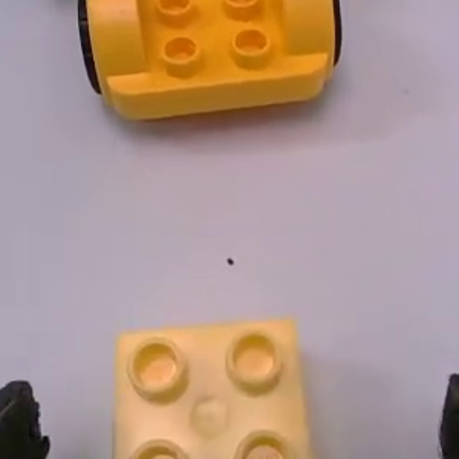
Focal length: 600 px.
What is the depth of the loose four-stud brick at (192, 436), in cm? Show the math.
Physical size ≈ 3.1 cm
Endpoints: (113, 436), (309, 436)
Size in the image = 309 - 113 = 196 px
Depth = focal length × physical size / size in the image = 600 × 3.1 / 196 = 9.5 cm
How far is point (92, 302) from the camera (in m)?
0.130
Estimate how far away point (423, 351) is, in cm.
12.3
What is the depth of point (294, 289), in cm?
13.1
